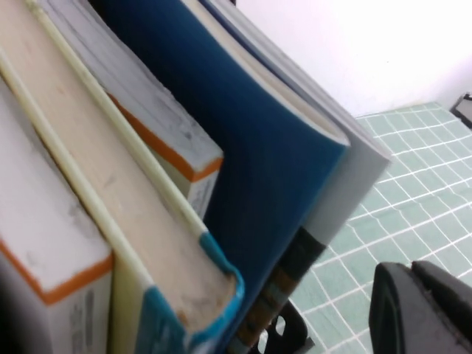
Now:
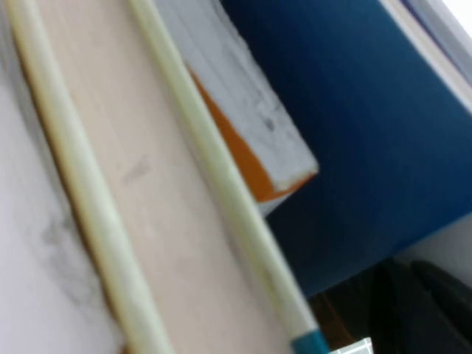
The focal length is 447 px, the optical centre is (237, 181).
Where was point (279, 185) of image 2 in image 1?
[198, 169]
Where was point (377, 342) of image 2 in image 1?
on the gripper
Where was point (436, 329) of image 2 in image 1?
on the gripper
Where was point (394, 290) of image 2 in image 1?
on the gripper
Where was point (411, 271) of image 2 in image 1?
on the gripper
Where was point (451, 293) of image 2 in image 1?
on the gripper
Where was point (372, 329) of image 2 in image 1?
on the gripper
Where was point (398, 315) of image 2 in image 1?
on the gripper
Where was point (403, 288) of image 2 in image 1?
on the gripper
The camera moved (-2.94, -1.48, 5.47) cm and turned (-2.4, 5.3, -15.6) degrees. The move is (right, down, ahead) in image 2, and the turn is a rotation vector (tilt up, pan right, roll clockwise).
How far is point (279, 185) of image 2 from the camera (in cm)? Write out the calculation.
Match in image 1: (198, 169)
Lens distortion: small
With the camera's turn undone = (198, 169) rotated by (2.4, -5.3, 15.6) degrees = (164, 134)
Disparity in x = 164 − 279 = -115 px
Pixels from centre = 164 − 237 = -73 px
Depth = (focal length × move right − pixels from centre × move ahead) / disparity = (447 × (-2.94) − (-73) × 5.47) / (-115) = (-1314.18 − (-399.31)) / (-115) = -914.87 / (-115) = 8.0 cm
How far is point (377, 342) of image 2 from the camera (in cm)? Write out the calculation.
Match in image 1: it moves with the camera, so can't triangulate
Depth ≈ 11.0 cm
